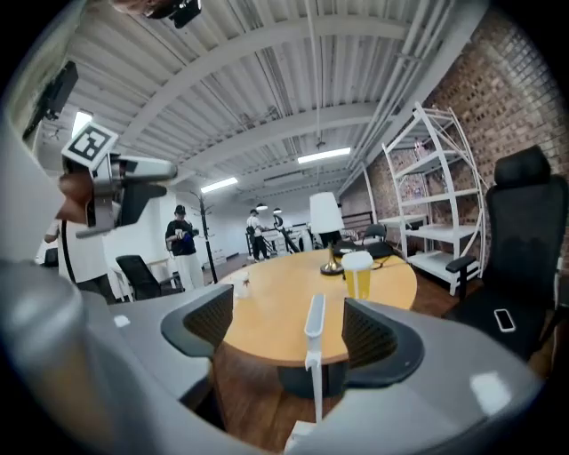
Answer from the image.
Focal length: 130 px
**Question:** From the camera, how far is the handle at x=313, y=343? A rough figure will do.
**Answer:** about 16 cm

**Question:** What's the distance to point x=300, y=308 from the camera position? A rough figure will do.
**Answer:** about 35 cm

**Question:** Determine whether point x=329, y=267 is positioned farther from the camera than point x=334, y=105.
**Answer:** no

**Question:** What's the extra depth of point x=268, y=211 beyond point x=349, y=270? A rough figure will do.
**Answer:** about 481 cm

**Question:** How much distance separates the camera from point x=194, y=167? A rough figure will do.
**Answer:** about 254 cm

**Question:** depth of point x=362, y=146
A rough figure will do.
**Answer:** about 278 cm

